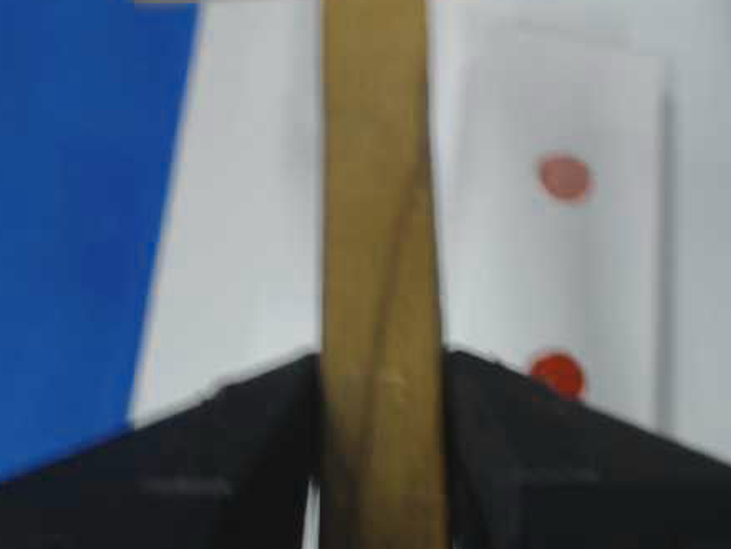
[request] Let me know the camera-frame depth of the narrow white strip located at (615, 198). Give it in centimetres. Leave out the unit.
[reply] 31.5
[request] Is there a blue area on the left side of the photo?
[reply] Yes, there is.
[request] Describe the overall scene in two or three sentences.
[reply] A long, brownish-yellow bar, possibly wooden, runs up the middle of a blurry close-up, with dark gripper fingers on either side of it. Behind it are white surfaces, including a pale rectangular object with two reddish round spots on the right. A bright blue area fills the left side.
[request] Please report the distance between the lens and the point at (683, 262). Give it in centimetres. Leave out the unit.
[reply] 32.7
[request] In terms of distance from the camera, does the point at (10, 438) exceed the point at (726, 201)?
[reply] No.
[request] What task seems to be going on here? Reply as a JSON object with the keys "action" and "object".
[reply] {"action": "holding or gripping", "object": "long brownish-yellow bar"}
